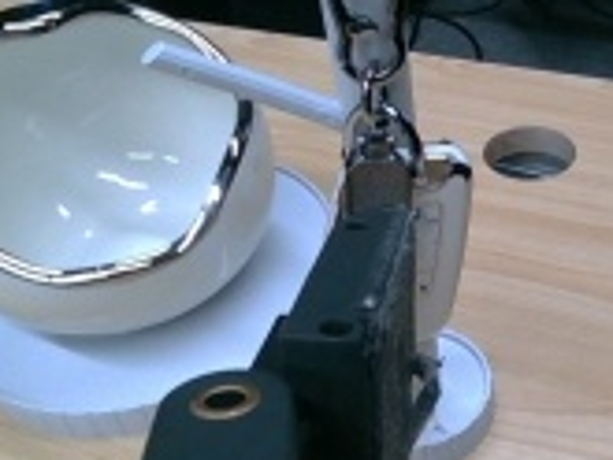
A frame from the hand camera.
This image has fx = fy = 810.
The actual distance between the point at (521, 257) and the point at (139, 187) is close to 0.18m.
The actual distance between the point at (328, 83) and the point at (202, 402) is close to 0.45m.
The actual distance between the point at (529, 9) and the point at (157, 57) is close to 1.94m.
